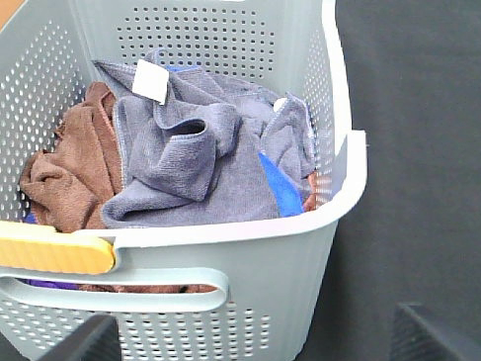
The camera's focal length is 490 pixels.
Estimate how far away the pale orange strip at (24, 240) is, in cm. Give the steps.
Physical span: about 2.2 cm
Endpoints: (21, 268), (27, 223)
Span in pixels = sqrt((27 - 21)^2 + (268 - 223)^2) = 45 px
Distance from the camera = focal length * physical span / span in pixels = 490 * 2.2 / 45 = 24.0 cm
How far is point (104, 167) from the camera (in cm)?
42.8
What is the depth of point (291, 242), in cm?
23.5
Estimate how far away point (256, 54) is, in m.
0.545
